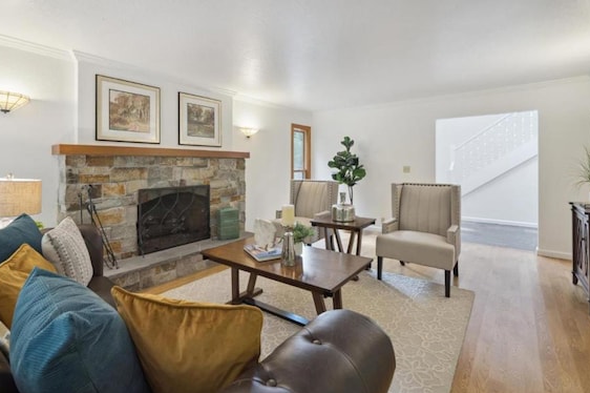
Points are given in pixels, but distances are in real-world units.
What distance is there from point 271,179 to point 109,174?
2.73 meters

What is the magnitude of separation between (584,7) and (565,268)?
2.87 meters

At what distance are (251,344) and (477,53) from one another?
11.0 feet

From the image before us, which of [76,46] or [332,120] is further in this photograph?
[332,120]

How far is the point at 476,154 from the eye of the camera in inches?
270

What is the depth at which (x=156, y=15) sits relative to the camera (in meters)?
2.20

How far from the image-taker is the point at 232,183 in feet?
14.5

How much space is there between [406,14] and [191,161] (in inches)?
112

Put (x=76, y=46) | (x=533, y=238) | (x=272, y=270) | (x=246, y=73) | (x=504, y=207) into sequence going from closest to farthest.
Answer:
(x=272, y=270), (x=76, y=46), (x=246, y=73), (x=533, y=238), (x=504, y=207)

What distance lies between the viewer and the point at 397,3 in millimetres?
2030

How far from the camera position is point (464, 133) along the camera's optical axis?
701cm

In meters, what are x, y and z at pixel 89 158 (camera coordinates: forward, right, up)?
(3.01, -2.02, 0.38)

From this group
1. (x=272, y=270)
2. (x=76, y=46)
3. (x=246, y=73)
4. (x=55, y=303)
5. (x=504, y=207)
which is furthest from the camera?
(x=504, y=207)

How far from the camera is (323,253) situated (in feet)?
8.10

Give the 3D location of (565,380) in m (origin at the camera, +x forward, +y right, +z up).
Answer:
(1.78, 1.54, -1.05)

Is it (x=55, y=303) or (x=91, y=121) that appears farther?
(x=91, y=121)

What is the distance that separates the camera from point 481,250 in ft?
14.5

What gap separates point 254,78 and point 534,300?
3725 mm

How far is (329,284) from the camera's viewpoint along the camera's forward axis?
188 cm

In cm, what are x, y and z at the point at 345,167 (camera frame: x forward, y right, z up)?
(555, 92, 53)

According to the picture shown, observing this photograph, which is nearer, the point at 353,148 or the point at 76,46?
the point at 76,46

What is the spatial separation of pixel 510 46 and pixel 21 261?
3.83 meters

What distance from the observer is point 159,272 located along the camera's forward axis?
3.21 metres
